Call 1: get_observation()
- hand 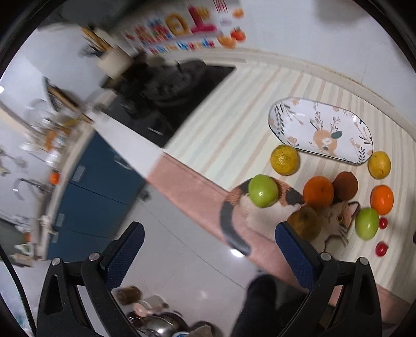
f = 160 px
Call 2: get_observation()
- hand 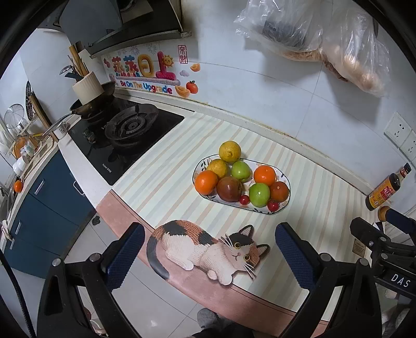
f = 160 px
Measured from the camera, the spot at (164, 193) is 17.7 in away.
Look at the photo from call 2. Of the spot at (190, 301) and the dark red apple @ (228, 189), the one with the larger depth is the spot at (190, 301).
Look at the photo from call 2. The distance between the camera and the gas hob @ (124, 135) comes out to 22.6 in.
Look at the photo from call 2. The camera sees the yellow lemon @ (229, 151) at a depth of 16.6 in.
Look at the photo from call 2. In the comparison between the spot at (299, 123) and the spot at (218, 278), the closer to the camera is the spot at (218, 278).
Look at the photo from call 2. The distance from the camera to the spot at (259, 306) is 10.6 in.
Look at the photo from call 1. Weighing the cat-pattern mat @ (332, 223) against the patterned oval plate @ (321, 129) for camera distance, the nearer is the cat-pattern mat.
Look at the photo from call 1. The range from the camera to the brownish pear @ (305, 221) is 7.8 in.
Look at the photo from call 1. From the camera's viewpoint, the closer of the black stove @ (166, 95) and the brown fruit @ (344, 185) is the brown fruit.
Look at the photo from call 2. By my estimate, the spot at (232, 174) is 17.0 in from the camera.
